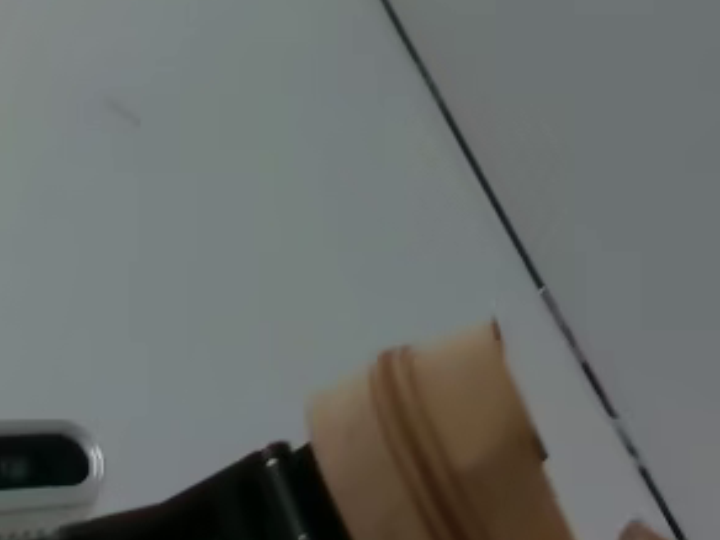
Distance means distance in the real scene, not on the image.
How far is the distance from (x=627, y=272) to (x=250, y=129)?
223mm

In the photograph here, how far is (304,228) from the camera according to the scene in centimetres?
82.2

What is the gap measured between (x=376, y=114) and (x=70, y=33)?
0.176 metres

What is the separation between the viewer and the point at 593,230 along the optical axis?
83.8 cm

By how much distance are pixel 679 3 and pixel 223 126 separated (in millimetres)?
248

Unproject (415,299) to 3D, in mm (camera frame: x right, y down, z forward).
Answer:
(31, 17, 837)

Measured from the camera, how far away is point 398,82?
33.34 inches

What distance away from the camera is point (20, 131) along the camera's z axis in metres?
0.780

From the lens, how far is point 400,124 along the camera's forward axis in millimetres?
845

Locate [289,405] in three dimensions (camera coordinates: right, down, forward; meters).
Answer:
(-0.038, 0.074, 0.810)

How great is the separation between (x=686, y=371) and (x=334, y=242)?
0.677ft

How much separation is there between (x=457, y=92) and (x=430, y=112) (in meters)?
0.019

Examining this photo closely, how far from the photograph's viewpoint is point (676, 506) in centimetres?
87.1

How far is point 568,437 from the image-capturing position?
85.9 cm

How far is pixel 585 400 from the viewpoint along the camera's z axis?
33.95 inches

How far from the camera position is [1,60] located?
781 mm

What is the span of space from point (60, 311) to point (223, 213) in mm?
104

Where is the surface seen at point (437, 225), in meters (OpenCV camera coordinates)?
(0.044, -0.025, 0.846)
